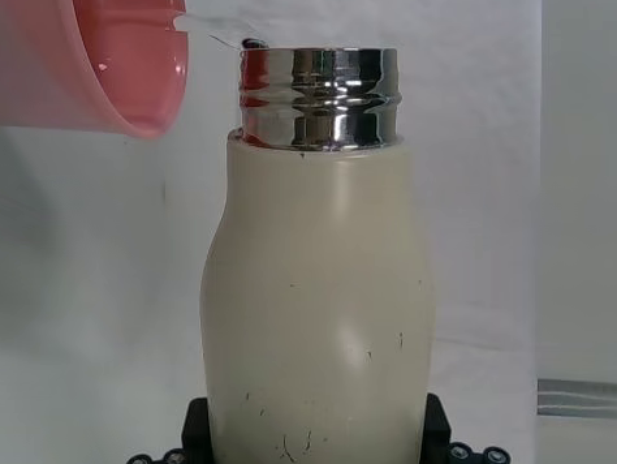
lens-to-surface at (x=328, y=67) distance	12 centimetres
the surface at (x=182, y=348) depth	37 centimetres
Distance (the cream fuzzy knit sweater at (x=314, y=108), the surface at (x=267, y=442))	not in the image
